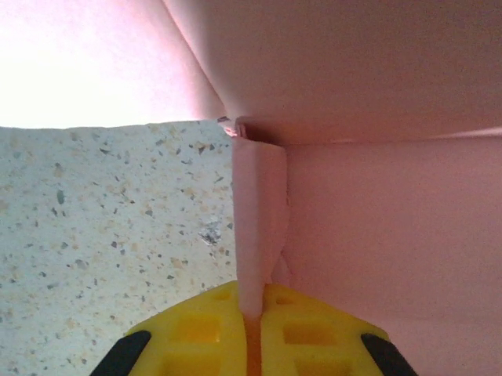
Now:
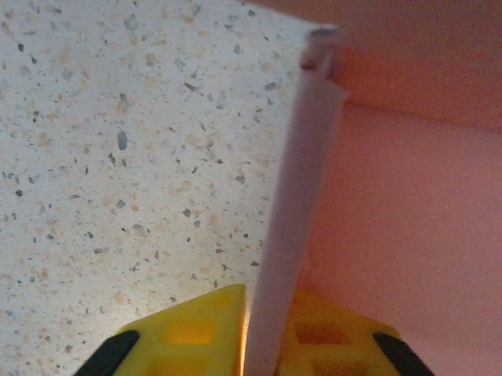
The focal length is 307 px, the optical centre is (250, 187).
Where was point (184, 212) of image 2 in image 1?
[112, 244]
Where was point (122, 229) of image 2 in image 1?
[67, 265]
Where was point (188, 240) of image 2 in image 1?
[118, 266]
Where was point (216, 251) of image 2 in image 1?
[140, 272]
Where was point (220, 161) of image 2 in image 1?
[132, 202]
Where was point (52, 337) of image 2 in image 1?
[19, 368]
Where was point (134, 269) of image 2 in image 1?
[80, 297]
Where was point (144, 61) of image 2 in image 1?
[70, 138]
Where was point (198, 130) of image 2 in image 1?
[113, 181]
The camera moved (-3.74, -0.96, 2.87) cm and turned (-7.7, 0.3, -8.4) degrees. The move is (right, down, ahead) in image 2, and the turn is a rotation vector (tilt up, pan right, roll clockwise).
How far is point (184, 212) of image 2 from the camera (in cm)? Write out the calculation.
Match in image 1: (112, 244)
Lens distortion: small
With the camera's turn undone = (112, 244) rotated by (7.7, -0.3, 8.4) degrees = (108, 182)
Shift in x = 108 - 184 = -76 px
Pixels from centre = 108 - 250 = -142 px
Depth = (focal length × move right - pixels from centre × move ahead) / shift = (307 × (-3.74) - (-142) × 2.87) / (-76) = (-1148.18 - (-407.54)) / (-76) = -740.64 / (-76) = 9.7 cm
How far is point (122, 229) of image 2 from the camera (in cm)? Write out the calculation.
Match in image 1: (67, 265)
Lens distortion: small
With the camera's turn undone = (67, 265) rotated by (7.7, -0.3, 8.4) degrees = (62, 196)
Shift in x = 62 - 122 = -60 px
Pixels from centre = 62 - 250 = -188 px
Depth = (focal length × move right - pixels from centre × move ahead) / shift = (307 × (-3.74) - (-188) × 2.87) / (-60) = (-1148.18 - (-539.56)) / (-60) = -608.62 / (-60) = 10.1 cm
